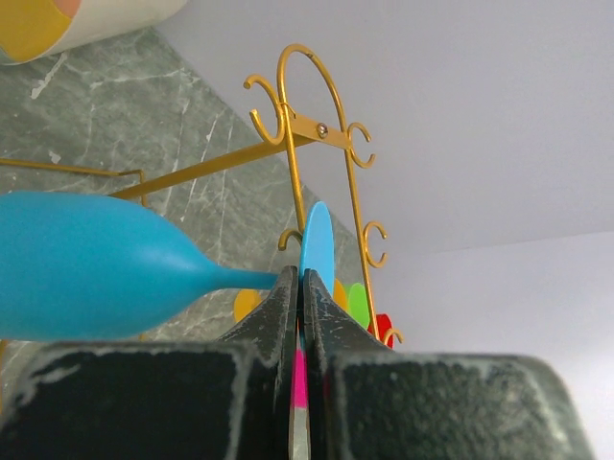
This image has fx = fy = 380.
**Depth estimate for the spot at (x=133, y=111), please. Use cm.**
50.7

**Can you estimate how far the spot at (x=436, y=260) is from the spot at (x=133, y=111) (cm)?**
80.7

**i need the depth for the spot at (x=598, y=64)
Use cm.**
50.0

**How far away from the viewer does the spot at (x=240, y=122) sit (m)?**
0.701

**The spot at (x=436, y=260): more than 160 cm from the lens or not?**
nope

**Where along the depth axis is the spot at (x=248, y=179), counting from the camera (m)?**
0.696

